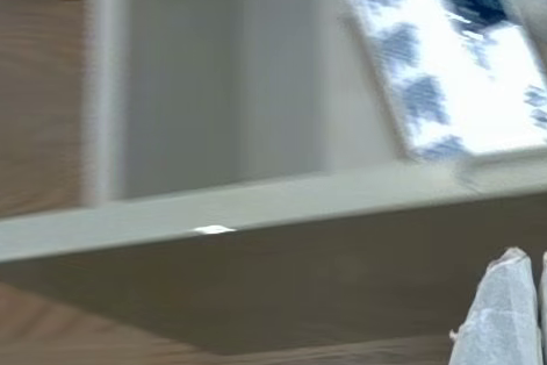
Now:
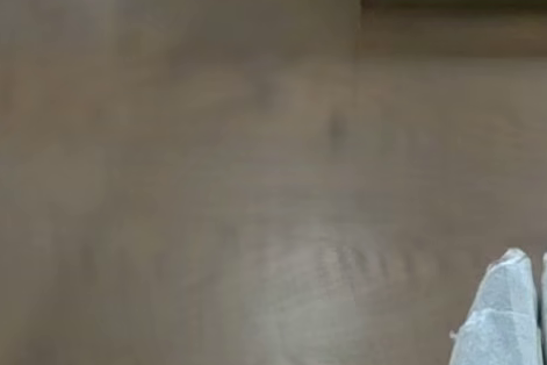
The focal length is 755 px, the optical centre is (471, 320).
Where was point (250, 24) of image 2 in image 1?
hidden
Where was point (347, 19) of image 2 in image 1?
hidden
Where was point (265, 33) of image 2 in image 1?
hidden
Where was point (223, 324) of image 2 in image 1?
out of view
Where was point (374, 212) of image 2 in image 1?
[402, 363]
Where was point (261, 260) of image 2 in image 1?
out of view
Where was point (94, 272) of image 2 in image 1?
out of view
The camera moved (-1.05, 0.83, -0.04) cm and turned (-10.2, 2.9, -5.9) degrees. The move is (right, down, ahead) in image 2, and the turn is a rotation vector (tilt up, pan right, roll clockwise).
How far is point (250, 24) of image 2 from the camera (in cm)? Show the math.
In image 1: hidden, so can't triangulate
Depth ≈ 92.2 cm
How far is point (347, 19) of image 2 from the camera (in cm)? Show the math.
In image 1: hidden, so can't triangulate
Depth ≈ 90.8 cm
